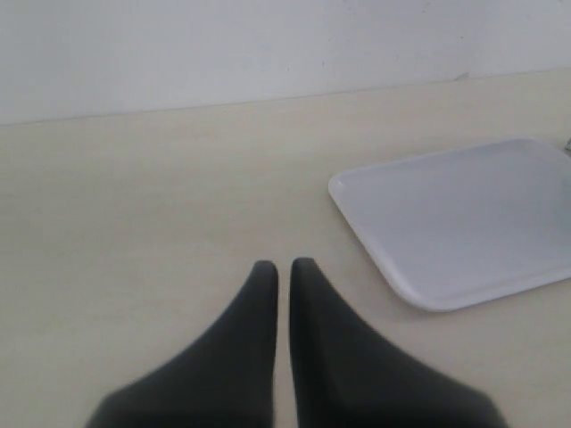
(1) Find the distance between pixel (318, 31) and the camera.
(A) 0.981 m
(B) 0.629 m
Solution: B
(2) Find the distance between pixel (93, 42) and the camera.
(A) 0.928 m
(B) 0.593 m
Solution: B
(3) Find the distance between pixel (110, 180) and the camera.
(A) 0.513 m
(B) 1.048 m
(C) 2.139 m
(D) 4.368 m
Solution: A
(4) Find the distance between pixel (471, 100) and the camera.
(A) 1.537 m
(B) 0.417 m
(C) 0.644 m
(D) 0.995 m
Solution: C
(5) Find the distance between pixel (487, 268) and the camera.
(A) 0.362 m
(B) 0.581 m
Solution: A
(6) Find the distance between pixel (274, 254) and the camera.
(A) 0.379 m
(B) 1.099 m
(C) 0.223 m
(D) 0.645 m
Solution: A
